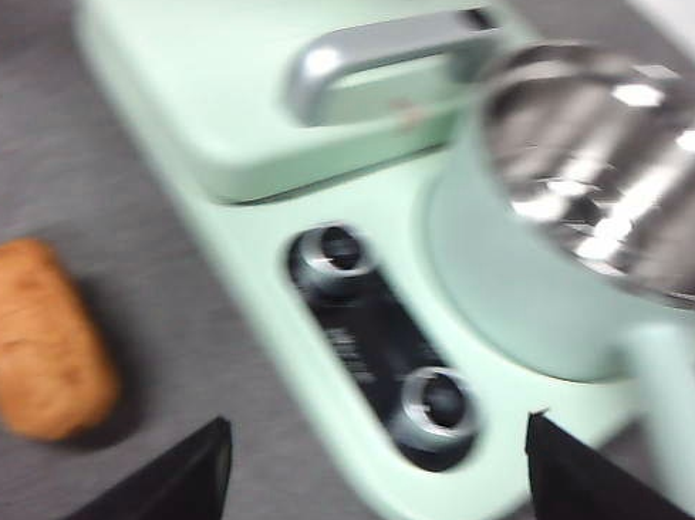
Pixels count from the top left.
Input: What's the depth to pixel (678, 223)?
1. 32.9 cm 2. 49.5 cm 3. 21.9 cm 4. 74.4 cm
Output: 1.
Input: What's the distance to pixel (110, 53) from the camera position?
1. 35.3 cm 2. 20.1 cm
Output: 1.
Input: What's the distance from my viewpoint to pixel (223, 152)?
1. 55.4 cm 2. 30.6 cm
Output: 2.
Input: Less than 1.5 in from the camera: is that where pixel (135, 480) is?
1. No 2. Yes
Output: 1.
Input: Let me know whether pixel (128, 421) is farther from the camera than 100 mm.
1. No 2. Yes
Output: 2.
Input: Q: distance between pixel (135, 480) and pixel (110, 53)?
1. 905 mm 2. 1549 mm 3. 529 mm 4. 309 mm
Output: 4.
